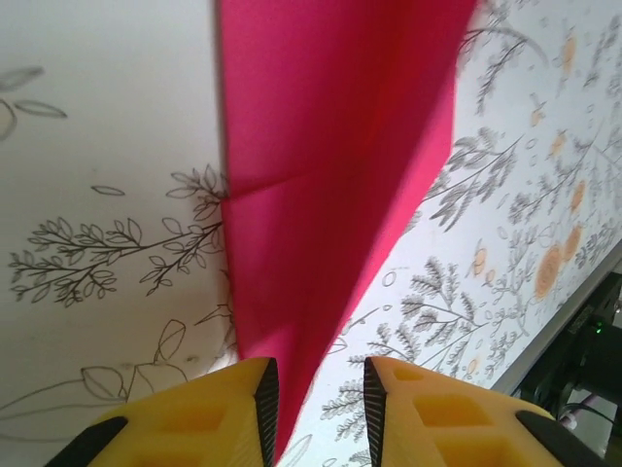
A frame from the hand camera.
Question: Estimate the real-world distance between the spot at pixel 169,367 and the spot at pixel 349,439. Report lengths in m. Number only.
Answer: 0.091

Question: Estimate the real-world distance between the spot at pixel 550,166 and the spot at pixel 168,357. Report lengths in m. Number only.
Answer: 0.220

Question: Estimate the real-world distance between the spot at pixel 223,315 and the spot at pixel 147,132. Report lengths in m. Number only.
Answer: 0.048

Question: hey which is further back, the spot at pixel 169,367 or the spot at pixel 349,439
Answer: spot at pixel 349,439

Question: Which is farther away in this picture, the spot at pixel 550,166 or the spot at pixel 223,315?
Answer: spot at pixel 550,166

Question: From where this photo was taken, how far away is the spot at pixel 147,132? Report lengths in m. Number only.
Answer: 0.076

